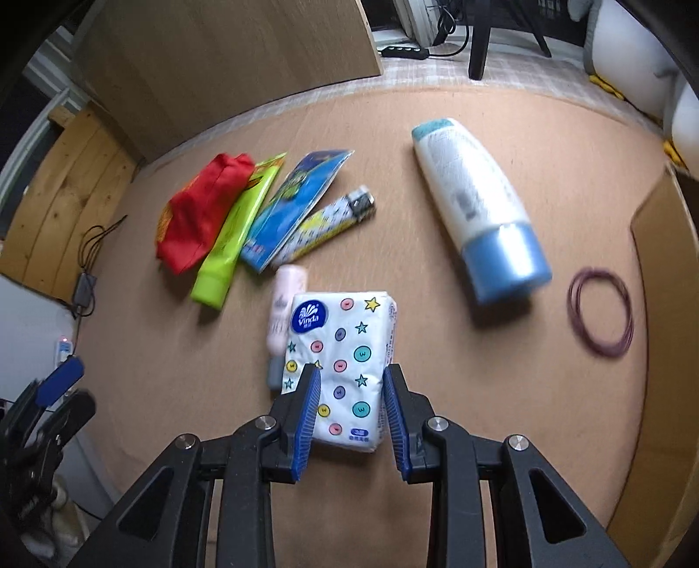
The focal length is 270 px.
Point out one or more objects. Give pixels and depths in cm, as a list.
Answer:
- white star-printed tissue pack [345,367]: 11.7 cm
- tan mat [437,350]: 13.4 cm

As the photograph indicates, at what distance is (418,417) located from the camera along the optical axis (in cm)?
8.2

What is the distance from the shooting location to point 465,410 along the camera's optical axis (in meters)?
0.120

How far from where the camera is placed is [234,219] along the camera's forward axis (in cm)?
20.3

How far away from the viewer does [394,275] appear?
0.155 metres

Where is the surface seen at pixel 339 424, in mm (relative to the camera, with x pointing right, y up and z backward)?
(-5, -54, -112)

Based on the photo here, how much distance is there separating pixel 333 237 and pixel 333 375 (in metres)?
0.097

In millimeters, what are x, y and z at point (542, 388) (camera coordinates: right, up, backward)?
(98, -43, -108)

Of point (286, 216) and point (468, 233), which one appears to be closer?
point (468, 233)

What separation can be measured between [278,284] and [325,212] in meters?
0.059

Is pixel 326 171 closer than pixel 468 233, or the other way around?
pixel 468 233

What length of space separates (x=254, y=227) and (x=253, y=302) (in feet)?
0.199

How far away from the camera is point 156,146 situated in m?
0.388

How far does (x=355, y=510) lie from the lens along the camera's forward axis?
0.394 ft

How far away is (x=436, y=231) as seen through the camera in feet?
0.505

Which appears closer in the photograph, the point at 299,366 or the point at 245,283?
the point at 299,366

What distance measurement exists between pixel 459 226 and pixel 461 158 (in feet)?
0.156

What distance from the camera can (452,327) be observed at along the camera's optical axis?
135 millimetres
